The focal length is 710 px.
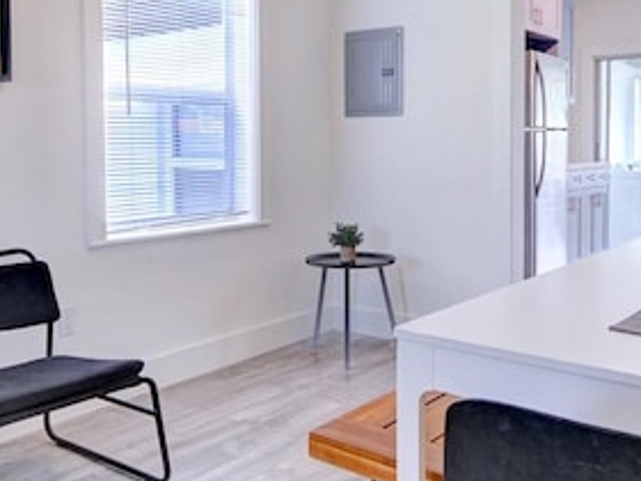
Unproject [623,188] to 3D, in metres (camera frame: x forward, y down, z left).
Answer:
(6.75, -0.51, -2.93)

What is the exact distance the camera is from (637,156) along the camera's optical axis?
7.19 meters

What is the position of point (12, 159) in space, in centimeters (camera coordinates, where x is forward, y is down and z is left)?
(274, -32, 117)

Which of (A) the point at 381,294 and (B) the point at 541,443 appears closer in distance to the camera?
(B) the point at 541,443

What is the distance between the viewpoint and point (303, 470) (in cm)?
256

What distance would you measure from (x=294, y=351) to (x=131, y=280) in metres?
1.06

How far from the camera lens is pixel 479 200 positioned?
3664 mm

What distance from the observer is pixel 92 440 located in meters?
2.85

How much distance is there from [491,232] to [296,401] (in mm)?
1306

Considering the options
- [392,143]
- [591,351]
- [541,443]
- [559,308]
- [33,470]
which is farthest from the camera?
[392,143]

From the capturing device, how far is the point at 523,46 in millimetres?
3487

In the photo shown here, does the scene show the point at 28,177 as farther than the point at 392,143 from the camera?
No

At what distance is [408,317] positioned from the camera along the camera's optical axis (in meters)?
4.02

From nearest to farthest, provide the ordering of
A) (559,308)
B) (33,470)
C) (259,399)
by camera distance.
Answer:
(559,308)
(33,470)
(259,399)

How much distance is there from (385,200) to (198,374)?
1.37 meters

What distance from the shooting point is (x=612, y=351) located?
3.77ft

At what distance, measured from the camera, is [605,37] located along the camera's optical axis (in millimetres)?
6172

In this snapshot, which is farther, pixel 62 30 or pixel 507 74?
pixel 507 74

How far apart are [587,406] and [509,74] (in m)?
2.64

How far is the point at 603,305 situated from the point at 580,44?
5532mm

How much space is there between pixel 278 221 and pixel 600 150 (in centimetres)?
398

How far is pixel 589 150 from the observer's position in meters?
6.55

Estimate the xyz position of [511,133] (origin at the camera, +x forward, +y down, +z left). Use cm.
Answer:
(351, -54, -97)
